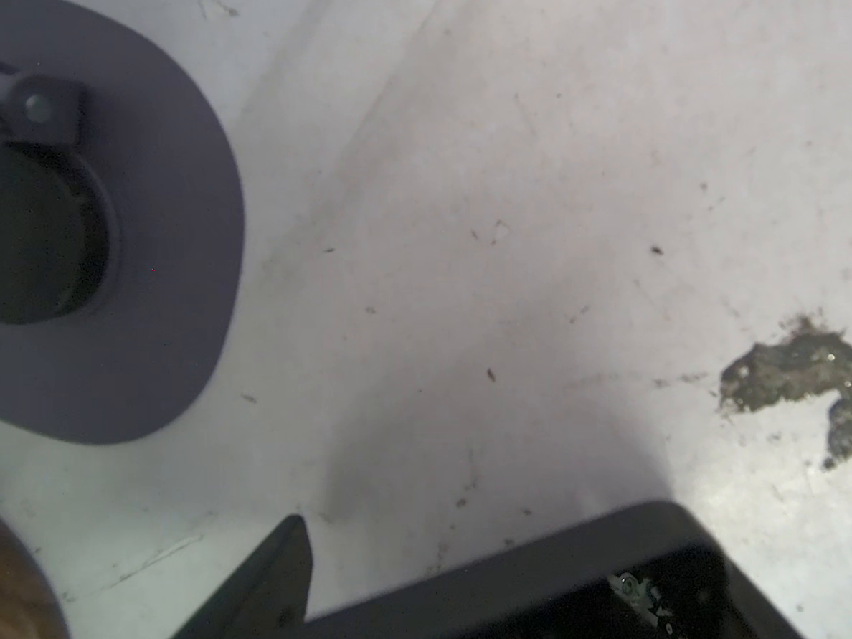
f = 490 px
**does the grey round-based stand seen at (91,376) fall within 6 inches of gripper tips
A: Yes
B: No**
A

